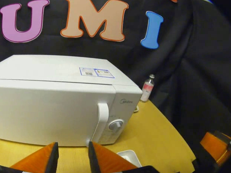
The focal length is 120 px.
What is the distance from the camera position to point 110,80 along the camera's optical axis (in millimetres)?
274

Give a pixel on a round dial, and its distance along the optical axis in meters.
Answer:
[115,125], 0.293 meters

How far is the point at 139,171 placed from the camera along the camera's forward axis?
7.3 cm

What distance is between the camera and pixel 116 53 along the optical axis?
657 mm

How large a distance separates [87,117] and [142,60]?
1.937 feet

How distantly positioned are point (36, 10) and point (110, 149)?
31.36 inches

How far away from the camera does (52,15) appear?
17.78 inches

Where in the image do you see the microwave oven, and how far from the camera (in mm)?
(44, 113), 210 mm

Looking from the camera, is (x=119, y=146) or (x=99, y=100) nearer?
(x=99, y=100)

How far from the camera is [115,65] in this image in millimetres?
691

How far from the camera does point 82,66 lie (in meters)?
0.33

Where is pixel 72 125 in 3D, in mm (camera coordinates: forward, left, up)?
(253, 96, -104)

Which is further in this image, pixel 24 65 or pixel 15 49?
pixel 15 49

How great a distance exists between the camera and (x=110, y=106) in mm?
260

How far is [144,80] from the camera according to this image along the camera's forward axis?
0.79m

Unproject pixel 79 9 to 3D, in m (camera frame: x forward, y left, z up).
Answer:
(0.474, 0.139, 0.452)

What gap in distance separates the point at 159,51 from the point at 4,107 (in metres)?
0.83

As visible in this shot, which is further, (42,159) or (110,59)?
(110,59)

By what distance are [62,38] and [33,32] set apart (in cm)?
17.1
